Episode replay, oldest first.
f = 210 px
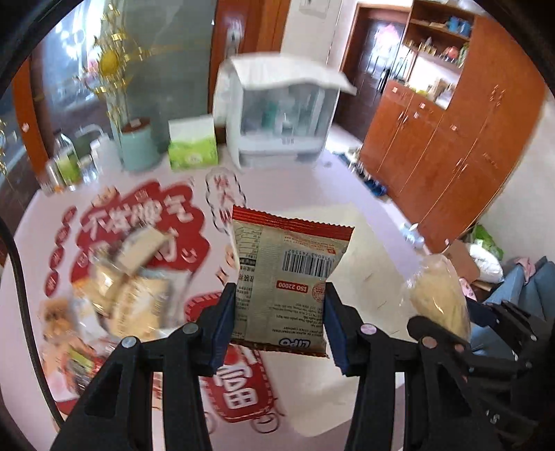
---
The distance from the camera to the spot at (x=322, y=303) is 3.9 inches.
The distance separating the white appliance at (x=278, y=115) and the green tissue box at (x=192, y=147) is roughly 9.0 inches.
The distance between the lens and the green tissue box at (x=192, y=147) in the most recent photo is 19.1 inches.
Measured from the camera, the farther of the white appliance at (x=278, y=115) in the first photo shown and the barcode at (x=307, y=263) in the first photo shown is the white appliance.
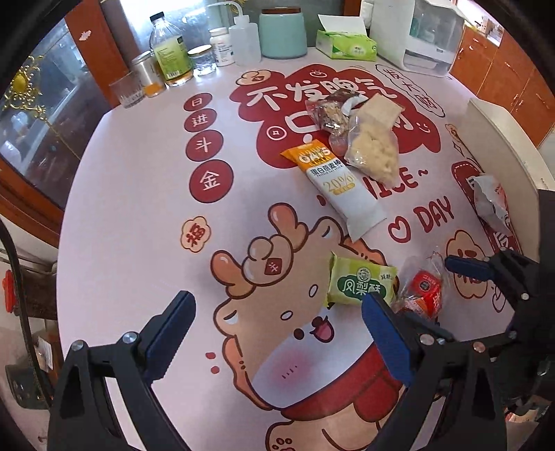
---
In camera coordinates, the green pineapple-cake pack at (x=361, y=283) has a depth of 6.5 inches.
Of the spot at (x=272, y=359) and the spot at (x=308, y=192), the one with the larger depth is the spot at (x=308, y=192).
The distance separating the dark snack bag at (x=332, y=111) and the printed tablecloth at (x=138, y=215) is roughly 10.8 inches.
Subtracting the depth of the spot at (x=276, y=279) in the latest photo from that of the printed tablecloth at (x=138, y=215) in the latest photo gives 1.5 inches.
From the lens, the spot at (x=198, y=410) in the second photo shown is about 5.6 inches away.
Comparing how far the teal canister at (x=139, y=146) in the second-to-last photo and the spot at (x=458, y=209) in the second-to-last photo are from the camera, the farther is the spot at (x=458, y=209) in the second-to-last photo.
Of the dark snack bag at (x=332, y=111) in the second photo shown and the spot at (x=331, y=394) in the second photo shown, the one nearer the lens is the spot at (x=331, y=394) in the second photo shown.
